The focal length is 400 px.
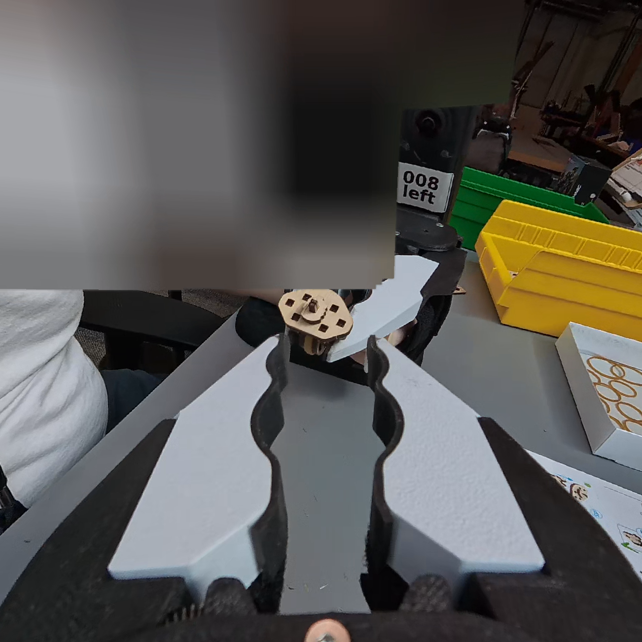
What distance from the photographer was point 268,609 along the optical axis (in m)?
0.185

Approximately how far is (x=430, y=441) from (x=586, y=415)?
35.4 centimetres

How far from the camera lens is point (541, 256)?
435mm

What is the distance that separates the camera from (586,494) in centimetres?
27.8

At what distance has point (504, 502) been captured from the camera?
2.69 inches

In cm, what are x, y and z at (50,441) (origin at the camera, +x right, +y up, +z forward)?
(-20.3, -9.3, 29.7)

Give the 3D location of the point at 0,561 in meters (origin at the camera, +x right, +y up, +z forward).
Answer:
(-0.158, -0.120, 0.189)

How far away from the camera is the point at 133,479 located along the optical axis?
76 mm

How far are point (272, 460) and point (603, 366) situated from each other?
49.9 centimetres

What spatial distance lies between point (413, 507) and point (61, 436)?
329 mm

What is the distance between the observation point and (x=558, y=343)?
46.4cm

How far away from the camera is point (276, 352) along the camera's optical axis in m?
0.121

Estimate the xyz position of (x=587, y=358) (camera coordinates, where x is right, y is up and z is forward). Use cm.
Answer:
(31.6, -4.8, 45.6)

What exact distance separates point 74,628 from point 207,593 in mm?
18

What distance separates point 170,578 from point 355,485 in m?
0.218

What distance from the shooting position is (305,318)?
159mm

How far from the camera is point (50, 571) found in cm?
6.0
